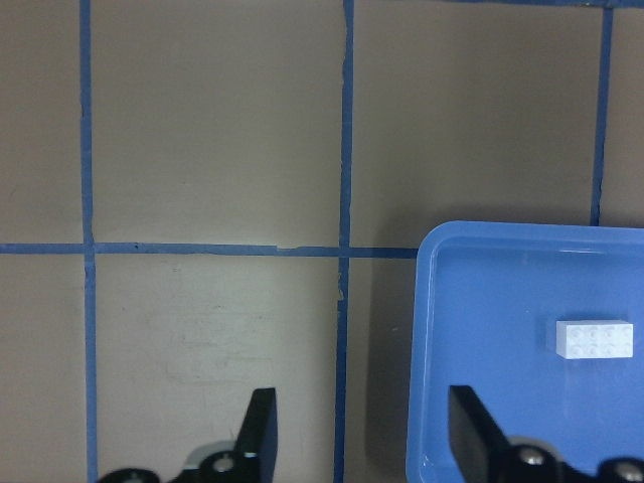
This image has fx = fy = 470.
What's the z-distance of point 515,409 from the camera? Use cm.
I'd say 45.7cm.
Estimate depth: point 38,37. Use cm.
The depth is 42.3cm.
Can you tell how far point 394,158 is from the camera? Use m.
The depth is 0.439m.
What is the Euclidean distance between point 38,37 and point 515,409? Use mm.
About 569mm apart.
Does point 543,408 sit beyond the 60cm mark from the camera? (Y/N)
N
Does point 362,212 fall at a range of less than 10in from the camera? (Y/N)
N
